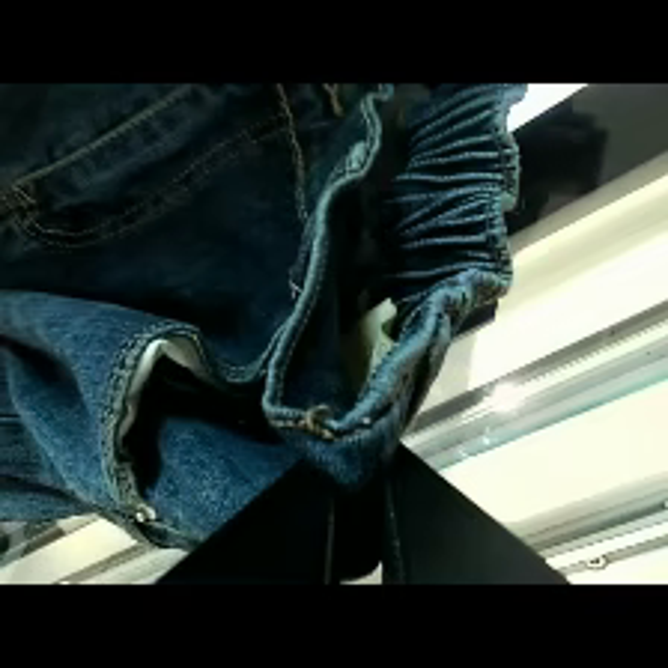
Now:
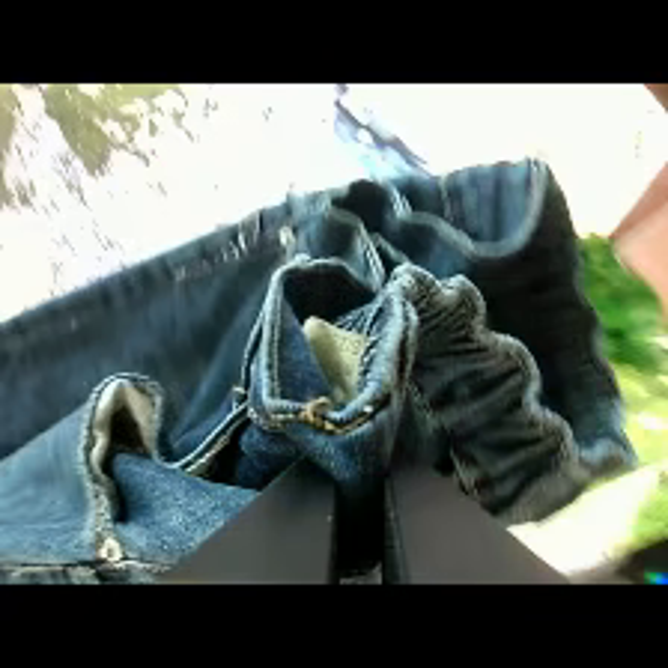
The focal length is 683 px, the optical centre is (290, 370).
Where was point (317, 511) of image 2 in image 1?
on the gripper
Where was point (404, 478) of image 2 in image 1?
on the gripper
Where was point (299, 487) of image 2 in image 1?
on the gripper
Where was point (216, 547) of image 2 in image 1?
on the gripper
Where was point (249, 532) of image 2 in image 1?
on the gripper
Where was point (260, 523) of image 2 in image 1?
on the gripper
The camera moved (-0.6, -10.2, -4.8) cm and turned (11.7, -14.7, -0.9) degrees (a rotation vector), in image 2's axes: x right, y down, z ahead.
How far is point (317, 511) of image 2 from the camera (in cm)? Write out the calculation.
In image 1: it moves with the camera, so can't triangulate
Estimated depth ~ 12.1 cm
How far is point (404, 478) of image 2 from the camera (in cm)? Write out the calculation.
In image 1: it moves with the camera, so can't triangulate
Estimated depth ~ 13.5 cm
